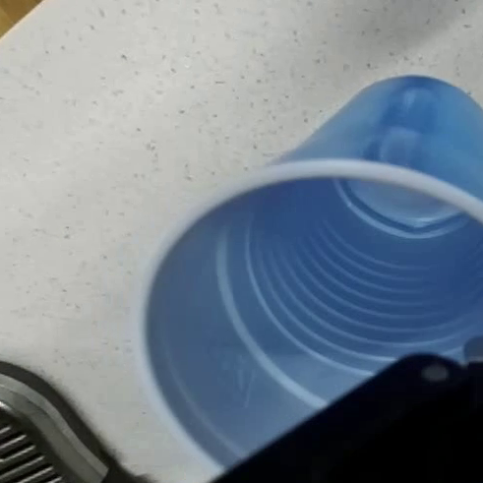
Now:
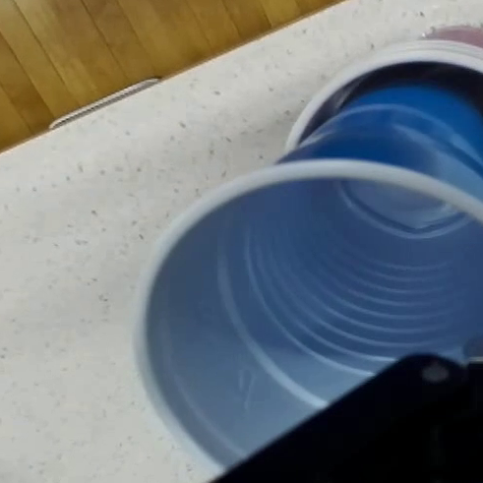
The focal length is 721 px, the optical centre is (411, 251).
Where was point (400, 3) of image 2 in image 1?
out of view
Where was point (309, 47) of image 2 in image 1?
out of view
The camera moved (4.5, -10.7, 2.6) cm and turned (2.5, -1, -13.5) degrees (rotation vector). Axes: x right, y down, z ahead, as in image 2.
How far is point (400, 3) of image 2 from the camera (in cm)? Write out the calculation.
Match in image 1: out of view, so can't triangulate
Depth ≈ 32.7 cm
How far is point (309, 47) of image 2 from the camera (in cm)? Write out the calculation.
Match in image 1: out of view, so can't triangulate
Depth ≈ 34.0 cm
